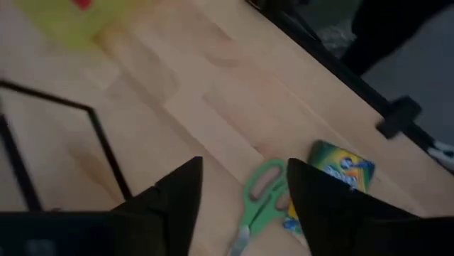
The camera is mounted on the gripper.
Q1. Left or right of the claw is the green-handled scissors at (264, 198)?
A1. right

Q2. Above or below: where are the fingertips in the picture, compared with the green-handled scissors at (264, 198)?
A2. above

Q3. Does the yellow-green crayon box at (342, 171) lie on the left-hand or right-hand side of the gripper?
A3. right

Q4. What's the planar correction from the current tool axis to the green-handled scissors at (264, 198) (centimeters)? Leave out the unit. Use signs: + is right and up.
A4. [3.5, -12.7]

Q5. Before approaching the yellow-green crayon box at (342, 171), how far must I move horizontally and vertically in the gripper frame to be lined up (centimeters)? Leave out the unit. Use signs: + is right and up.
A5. [12.1, -7.8]

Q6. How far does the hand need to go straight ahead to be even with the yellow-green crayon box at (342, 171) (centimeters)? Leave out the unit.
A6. 13.5

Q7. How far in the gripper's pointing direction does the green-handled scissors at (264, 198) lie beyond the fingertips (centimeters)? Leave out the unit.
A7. 15.1

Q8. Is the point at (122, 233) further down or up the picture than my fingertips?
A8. down

